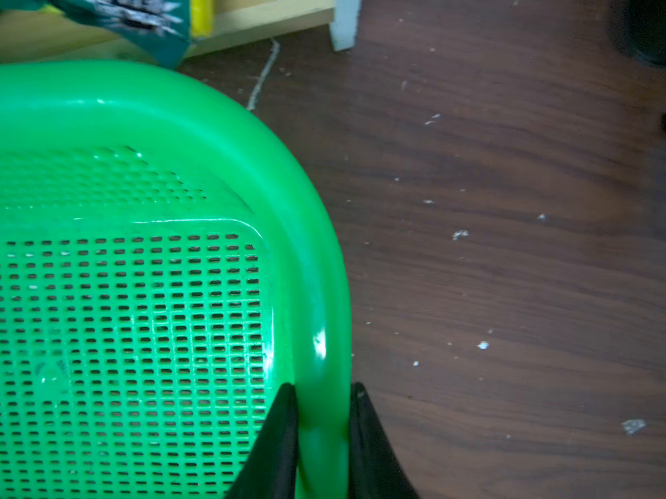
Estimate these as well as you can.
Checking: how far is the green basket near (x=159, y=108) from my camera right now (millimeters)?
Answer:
64
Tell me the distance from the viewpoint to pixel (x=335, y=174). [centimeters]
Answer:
17.2
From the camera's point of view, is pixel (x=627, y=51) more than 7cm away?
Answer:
Yes
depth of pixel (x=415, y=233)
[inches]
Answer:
7.1
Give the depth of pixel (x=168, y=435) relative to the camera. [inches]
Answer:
6.5
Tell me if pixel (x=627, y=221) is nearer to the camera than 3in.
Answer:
No
